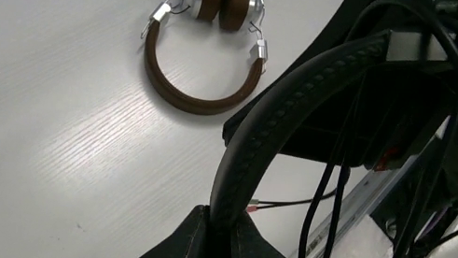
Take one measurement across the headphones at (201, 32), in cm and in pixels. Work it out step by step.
True span ≈ 15.1 cm
Edge pixels: (157, 7), (264, 67)
Span in pixels = sqrt((264 - 157)^2 + (67 - 7)^2) = 123 px
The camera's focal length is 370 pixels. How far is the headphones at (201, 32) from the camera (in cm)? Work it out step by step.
Distance = focal length * true span / span in pixels = 370 * 15.1 / 123 = 45.4 cm
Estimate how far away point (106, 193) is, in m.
0.409
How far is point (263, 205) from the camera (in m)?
0.468
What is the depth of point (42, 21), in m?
0.432
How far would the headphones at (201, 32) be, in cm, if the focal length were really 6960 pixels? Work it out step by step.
Distance = focal length * true span / span in pixels = 6960 * 15.1 / 123 = 854.4 cm
